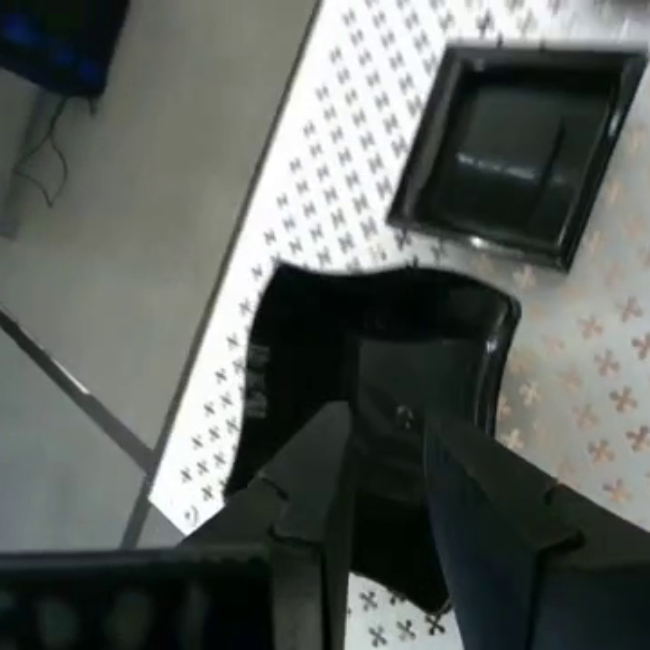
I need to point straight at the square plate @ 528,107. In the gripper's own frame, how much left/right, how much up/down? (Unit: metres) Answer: right 0.046 / up 0.059
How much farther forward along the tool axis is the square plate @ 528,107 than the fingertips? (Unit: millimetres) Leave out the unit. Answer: 91
